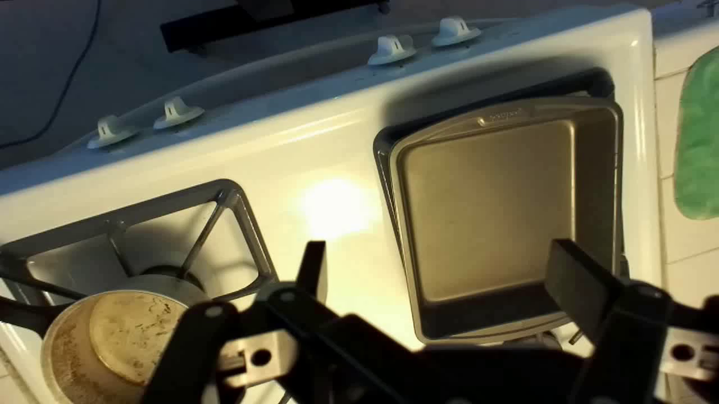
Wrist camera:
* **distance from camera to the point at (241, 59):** 116 centimetres
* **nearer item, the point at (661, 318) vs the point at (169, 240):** the point at (661, 318)
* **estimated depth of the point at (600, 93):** 41 centimetres
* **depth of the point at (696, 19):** 43 centimetres
